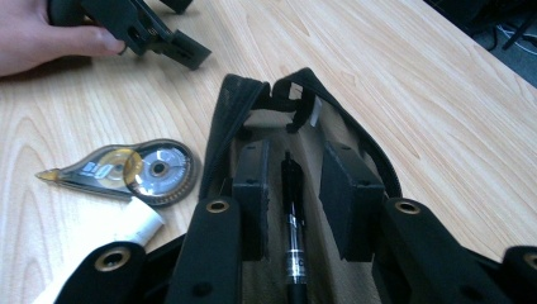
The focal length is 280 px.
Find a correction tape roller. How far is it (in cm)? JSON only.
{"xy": [145, 169], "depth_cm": 19.0}
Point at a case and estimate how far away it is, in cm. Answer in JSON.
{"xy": [222, 127], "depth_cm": 14.0}
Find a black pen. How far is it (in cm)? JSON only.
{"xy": [291, 233], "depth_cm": 17.9}
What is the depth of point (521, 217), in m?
0.213
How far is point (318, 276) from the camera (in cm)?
17.2
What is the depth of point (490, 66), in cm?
31.3
